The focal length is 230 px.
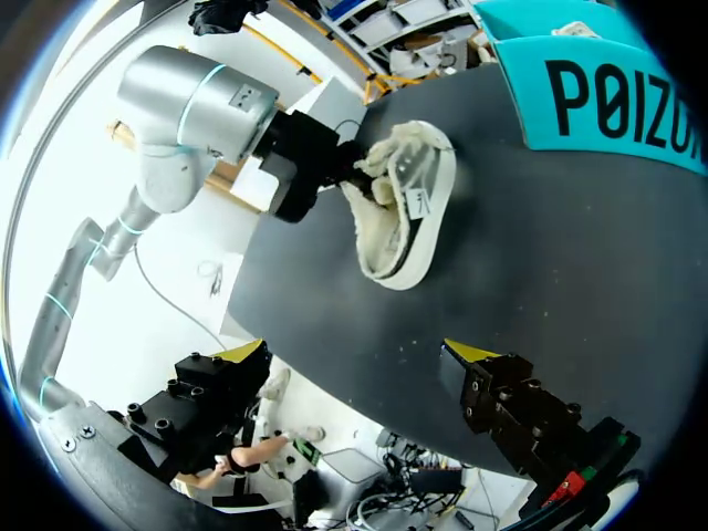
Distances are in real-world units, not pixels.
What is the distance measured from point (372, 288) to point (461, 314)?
5.14 inches

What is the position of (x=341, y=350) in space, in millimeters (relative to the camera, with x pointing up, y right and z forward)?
(-123, -18, 309)

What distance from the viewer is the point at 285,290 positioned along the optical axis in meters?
0.46

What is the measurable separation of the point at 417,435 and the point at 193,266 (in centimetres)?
155.7

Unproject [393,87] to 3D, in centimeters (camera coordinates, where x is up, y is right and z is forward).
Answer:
(179.6, 40.7, 190.3)

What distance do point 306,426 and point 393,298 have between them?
1400mm

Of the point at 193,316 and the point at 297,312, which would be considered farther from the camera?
the point at 193,316

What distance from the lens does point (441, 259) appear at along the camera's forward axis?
261 mm

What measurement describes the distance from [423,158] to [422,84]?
37.8 centimetres

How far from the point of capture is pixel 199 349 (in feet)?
4.26

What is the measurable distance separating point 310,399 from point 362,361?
126.9 centimetres

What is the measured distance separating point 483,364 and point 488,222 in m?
0.21

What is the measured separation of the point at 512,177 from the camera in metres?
0.23

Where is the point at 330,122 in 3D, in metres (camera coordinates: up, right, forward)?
(0.320, -0.054, 0.466)

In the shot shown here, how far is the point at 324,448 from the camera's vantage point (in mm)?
1048

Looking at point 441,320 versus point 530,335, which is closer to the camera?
point 530,335

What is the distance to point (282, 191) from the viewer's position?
22.8cm

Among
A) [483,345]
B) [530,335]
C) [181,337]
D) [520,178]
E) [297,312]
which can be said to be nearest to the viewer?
[530,335]

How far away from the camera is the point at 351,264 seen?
360 millimetres

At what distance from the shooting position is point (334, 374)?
11.81 inches

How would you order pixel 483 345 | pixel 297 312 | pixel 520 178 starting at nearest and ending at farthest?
1. pixel 483 345
2. pixel 520 178
3. pixel 297 312

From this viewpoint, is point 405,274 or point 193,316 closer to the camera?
point 405,274

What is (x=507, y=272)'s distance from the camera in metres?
0.20
